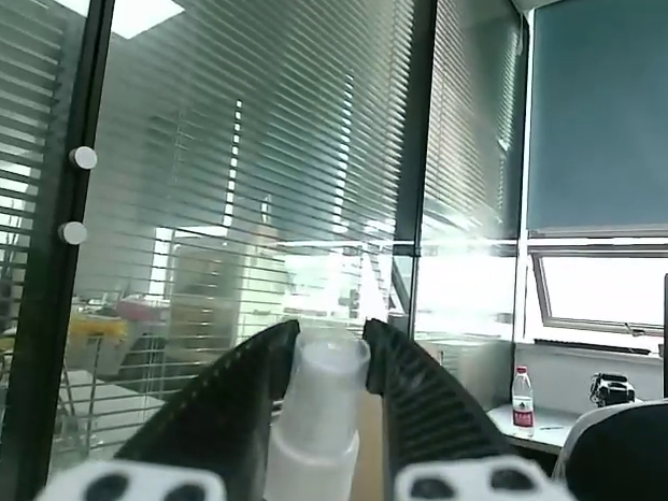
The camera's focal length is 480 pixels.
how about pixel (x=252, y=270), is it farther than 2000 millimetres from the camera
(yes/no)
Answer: No
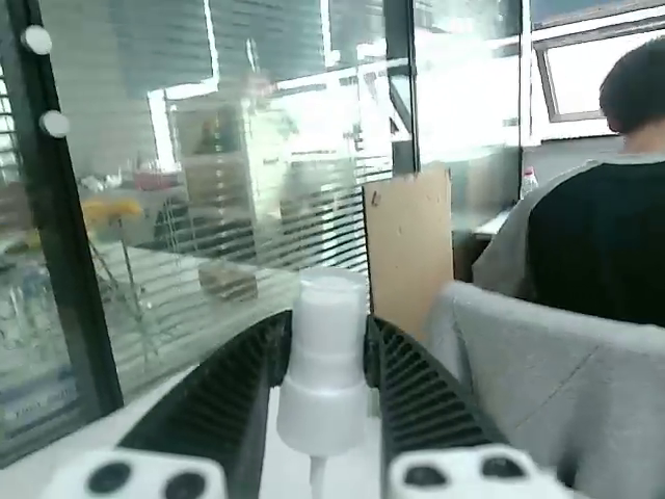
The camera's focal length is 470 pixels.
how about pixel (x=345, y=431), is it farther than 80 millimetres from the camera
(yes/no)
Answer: Yes
